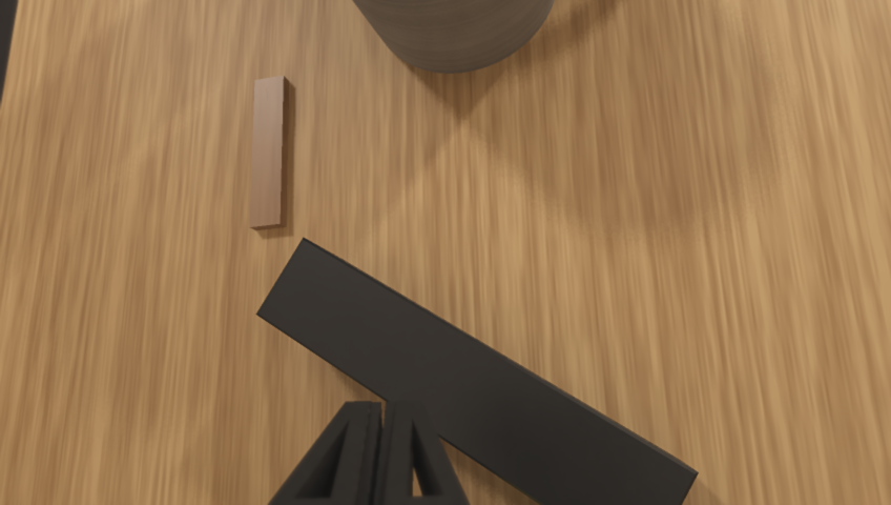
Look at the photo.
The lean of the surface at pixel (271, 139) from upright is 90 degrees.
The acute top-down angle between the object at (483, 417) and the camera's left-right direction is 31 degrees.
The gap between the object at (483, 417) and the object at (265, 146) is 2.8 centimetres.
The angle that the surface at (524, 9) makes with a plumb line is 4 degrees.
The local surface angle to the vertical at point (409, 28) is 4 degrees.
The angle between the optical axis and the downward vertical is 19 degrees.
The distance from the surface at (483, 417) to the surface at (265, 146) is 13.8 centimetres.
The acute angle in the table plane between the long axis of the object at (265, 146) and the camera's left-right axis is 87 degrees.
